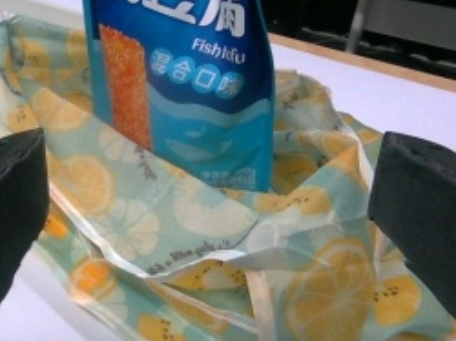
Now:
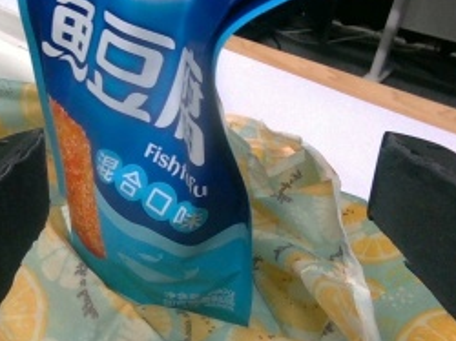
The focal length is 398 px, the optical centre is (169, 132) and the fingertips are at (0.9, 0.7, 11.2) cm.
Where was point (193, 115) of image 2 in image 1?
out of view
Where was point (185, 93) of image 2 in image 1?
out of view
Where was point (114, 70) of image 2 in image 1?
out of view
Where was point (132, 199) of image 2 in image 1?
[182, 82]
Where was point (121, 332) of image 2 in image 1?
[177, 187]
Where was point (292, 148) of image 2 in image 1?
[287, 80]
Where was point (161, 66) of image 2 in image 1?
out of view
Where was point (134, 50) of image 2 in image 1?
out of view
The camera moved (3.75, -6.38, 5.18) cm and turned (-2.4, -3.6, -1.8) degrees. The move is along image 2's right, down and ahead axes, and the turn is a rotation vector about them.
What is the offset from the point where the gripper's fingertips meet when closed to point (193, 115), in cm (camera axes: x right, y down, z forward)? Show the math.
In image 1: out of view, so can't triangulate
Depth: about 13.0 cm
Right of the camera = (x - centre x) * depth / focal length = (193 - 169) * 13.0 / 398 = 0.8 cm
Down from the camera = (y - centre y) * depth / focal length = (115 - 132) * 13.0 / 398 = -0.6 cm
From the fingertips = (right, down, depth) - fingertips = (0.8, -0.6, 13.0) - (0.9, 0.7, 11.2) = (-0.1, -1.3, 1.8) cm
Between the fingers? no
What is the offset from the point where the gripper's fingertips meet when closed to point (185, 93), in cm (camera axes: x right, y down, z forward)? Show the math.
In image 1: out of view, so can't triangulate
Depth: about 14.0 cm
Right of the camera = (x - centre x) * depth / focal length = (185 - 169) * 14.0 / 398 = 0.6 cm
Down from the camera = (y - centre y) * depth / focal length = (93 - 132) * 14.0 / 398 = -1.4 cm
From the fingertips = (right, down, depth) - fingertips = (0.6, -1.4, 14.0) - (0.9, 0.7, 11.2) = (-0.3, -2.1, 2.8) cm
Between the fingers? no
